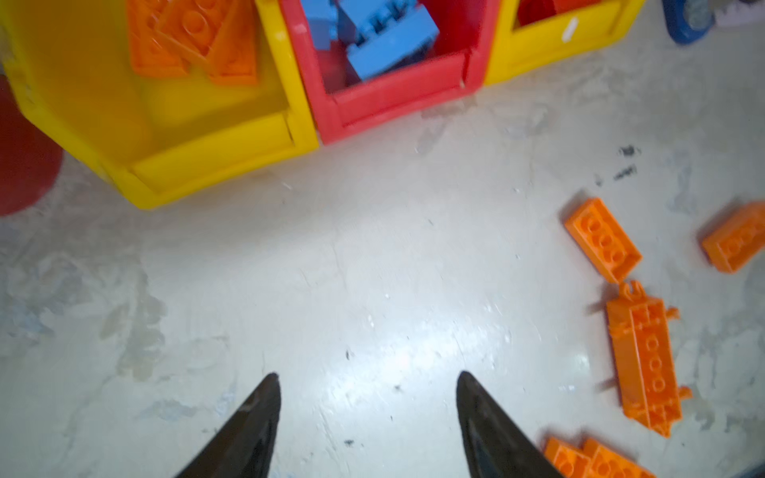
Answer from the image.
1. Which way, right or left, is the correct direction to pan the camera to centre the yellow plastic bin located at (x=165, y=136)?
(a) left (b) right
(a) left
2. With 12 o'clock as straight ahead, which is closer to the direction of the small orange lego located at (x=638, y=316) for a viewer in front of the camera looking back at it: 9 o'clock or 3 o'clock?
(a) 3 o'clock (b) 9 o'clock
(b) 9 o'clock
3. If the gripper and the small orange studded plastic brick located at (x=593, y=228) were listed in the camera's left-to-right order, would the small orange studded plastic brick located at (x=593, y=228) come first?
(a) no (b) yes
(a) no
